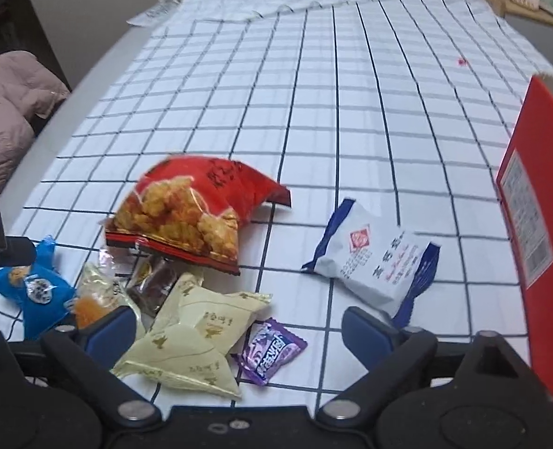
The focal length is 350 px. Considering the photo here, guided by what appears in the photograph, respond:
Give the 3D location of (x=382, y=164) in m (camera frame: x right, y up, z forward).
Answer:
(0.090, 0.051, 0.283)

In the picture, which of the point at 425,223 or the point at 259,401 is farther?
the point at 425,223

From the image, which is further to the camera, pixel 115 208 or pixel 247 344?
pixel 115 208

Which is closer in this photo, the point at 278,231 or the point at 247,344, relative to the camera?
the point at 247,344

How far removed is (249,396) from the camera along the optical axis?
0.591 ft

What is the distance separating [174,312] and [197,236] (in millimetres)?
45

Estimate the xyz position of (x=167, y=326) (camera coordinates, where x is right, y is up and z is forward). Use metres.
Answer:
(-0.058, -0.055, 0.175)

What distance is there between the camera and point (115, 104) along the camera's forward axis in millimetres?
396

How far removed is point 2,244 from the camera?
0.450 ft

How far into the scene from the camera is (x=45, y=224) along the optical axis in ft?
0.910

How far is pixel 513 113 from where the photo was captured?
0.319 m

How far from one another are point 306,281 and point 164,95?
0.987ft

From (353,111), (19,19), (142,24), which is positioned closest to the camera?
(353,111)

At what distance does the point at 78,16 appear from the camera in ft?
2.719

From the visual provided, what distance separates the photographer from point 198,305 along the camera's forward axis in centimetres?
17.3

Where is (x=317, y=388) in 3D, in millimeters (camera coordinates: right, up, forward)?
(25, -92, 180)

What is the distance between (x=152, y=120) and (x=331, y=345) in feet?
0.982

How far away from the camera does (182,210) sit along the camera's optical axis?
0.632ft

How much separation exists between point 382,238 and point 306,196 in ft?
0.243

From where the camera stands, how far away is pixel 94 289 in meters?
0.189

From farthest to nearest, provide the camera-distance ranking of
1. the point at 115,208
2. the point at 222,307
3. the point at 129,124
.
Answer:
the point at 129,124, the point at 115,208, the point at 222,307

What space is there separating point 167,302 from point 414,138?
25.4 centimetres

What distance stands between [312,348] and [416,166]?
6.95 inches
